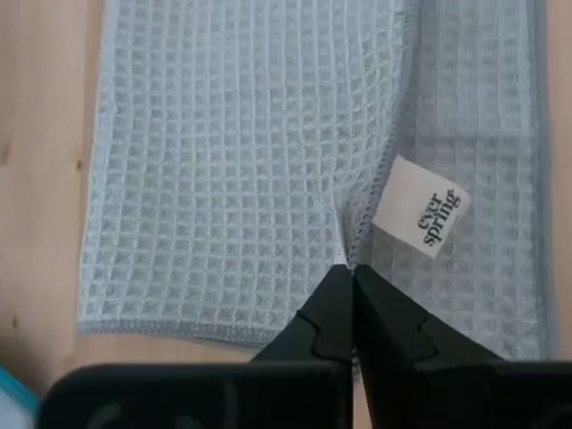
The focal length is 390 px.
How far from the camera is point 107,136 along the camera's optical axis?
0.171m

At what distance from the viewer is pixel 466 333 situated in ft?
0.433

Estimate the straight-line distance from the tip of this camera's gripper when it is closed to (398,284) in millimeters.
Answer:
40

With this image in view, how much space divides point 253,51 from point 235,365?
0.510ft

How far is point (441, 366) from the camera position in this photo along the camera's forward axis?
0.054 meters

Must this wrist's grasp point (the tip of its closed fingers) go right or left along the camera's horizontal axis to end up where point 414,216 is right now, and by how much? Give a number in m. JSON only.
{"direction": "right", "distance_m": 0.028}

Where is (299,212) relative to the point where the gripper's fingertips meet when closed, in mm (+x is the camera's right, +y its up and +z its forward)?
(-13, 21, 43)

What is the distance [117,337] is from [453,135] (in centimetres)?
17.0

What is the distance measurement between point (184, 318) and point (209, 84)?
9.9 centimetres

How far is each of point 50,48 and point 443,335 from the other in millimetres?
243

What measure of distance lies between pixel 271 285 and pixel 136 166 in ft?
0.253

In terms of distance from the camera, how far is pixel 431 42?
0.489 feet

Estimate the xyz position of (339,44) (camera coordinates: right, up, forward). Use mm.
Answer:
(22, 69, 156)

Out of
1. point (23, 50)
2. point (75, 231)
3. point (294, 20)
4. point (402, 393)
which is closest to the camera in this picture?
point (402, 393)

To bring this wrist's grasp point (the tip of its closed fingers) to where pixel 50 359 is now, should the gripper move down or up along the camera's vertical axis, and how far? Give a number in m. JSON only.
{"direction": "down", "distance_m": 0.049}

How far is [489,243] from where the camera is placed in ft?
0.441

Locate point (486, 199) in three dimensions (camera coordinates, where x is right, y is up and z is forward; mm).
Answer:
(74, 6, 137)

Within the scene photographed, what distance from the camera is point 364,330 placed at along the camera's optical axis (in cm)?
8.6

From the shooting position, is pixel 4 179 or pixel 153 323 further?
pixel 4 179

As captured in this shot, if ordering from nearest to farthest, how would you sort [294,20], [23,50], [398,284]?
1. [398,284]
2. [294,20]
3. [23,50]

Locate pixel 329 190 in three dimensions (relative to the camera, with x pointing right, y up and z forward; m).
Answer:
(0.017, 0.009, 0.148)

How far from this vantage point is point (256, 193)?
157 mm

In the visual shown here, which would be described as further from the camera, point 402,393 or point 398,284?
point 398,284

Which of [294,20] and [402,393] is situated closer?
[402,393]

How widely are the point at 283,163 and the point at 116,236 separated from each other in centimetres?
7.3

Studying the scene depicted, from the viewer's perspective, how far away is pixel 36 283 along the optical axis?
20.0cm

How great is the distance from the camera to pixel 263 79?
164mm
